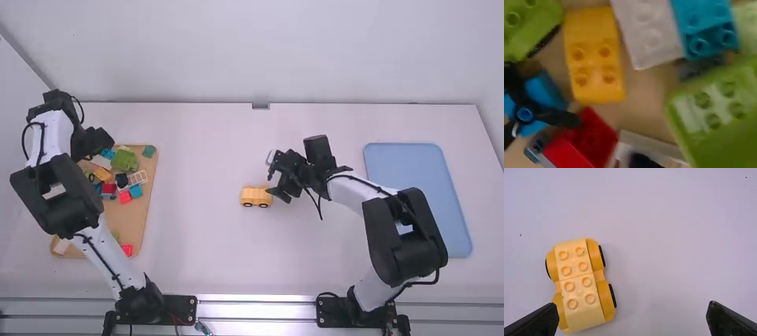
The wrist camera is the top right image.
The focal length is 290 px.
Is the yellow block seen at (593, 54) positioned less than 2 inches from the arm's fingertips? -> no
